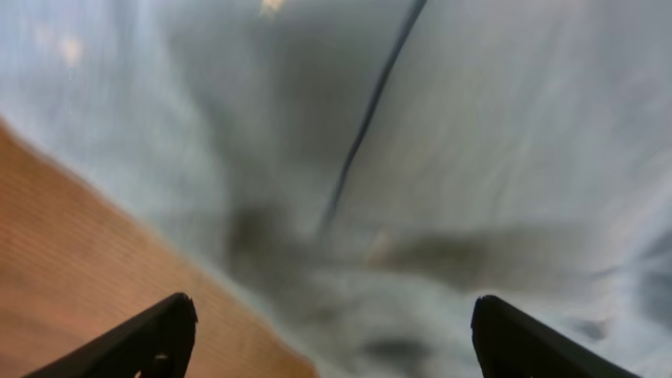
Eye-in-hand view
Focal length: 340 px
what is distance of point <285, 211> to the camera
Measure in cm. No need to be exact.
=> Depth: 12 centimeters.
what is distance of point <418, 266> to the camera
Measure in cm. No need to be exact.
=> Depth: 13 centimeters.
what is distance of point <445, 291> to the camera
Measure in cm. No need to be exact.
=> Depth: 13 centimeters.
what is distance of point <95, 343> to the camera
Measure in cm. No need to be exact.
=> Depth: 6 centimeters.
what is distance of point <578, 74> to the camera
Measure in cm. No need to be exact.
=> Depth: 11 centimeters.
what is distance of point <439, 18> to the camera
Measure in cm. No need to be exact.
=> Depth: 10 centimeters.
